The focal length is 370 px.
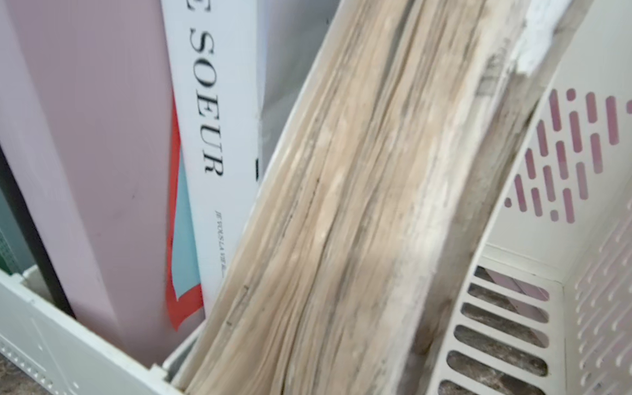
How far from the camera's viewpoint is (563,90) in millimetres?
249

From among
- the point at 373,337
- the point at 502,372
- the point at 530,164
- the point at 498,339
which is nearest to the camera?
the point at 373,337

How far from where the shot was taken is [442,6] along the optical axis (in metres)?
0.11

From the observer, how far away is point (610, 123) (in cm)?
24.4

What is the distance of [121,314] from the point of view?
0.508 feet

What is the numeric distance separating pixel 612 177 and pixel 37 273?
0.33 m

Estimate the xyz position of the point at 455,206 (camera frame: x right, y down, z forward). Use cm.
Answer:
(3.8, 0.3, 10.4)

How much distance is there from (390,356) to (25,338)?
0.576 feet

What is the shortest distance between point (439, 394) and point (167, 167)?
0.627ft

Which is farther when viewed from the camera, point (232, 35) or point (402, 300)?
point (232, 35)

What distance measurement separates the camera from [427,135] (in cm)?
10.2

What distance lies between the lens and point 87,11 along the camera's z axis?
0.11m

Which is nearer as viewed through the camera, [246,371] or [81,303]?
[246,371]

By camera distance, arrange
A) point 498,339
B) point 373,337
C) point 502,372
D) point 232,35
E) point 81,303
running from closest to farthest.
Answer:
point 373,337 < point 232,35 < point 81,303 < point 502,372 < point 498,339

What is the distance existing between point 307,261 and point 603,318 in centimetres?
20.5

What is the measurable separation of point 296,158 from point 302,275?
0.03 meters

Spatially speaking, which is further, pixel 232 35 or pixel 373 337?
pixel 232 35

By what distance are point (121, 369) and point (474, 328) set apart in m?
0.22

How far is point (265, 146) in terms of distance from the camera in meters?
0.14

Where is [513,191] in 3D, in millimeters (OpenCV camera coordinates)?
(148, -3, 286)

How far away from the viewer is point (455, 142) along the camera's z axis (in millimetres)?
102

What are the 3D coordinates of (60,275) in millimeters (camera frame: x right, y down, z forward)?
(-104, 30, 143)

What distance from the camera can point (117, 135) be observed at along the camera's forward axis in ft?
0.44
